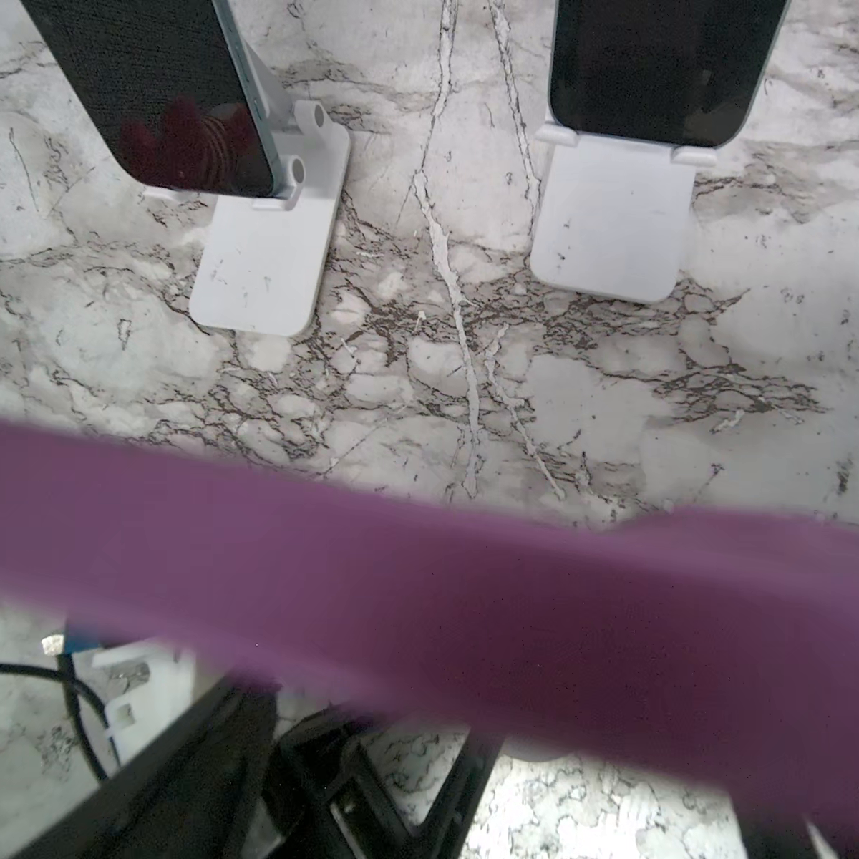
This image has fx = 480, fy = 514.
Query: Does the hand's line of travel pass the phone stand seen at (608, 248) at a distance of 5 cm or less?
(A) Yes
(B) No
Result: B
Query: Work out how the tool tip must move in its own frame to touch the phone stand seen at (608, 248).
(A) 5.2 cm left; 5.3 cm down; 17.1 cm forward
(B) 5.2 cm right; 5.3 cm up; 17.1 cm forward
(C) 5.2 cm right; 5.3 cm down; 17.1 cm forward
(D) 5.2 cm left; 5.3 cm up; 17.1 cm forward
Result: B
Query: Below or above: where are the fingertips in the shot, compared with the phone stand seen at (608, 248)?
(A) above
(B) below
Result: B
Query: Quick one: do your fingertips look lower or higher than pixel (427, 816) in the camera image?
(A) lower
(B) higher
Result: B
